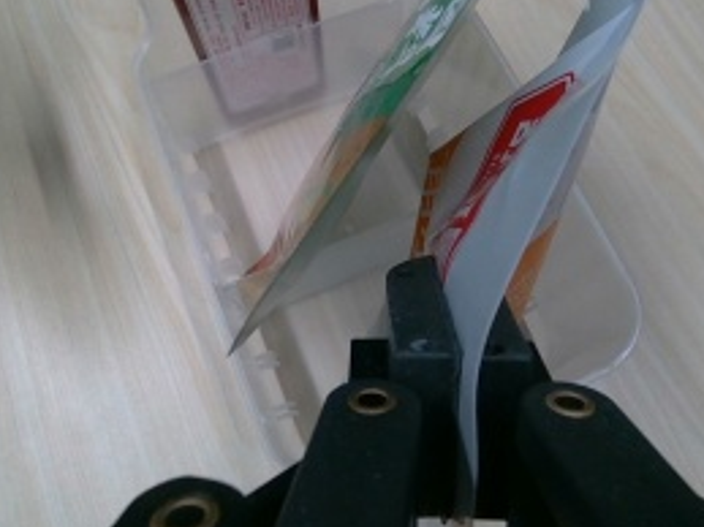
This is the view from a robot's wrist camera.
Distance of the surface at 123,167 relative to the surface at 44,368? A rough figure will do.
around 111 mm
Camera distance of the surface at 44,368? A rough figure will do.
around 291 mm
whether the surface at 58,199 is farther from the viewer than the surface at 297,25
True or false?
true
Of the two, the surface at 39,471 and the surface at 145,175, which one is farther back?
the surface at 145,175
